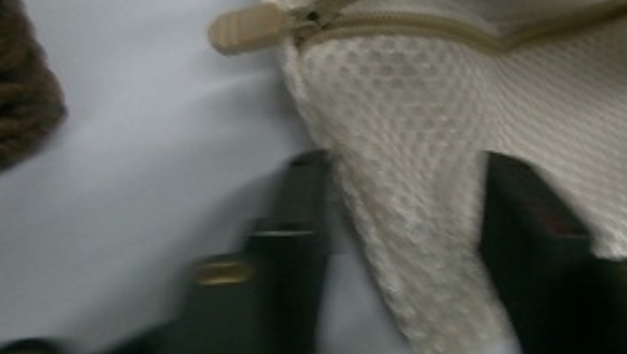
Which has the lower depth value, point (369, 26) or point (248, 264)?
point (248, 264)
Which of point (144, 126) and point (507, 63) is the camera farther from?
point (507, 63)
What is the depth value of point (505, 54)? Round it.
~14 centimetres
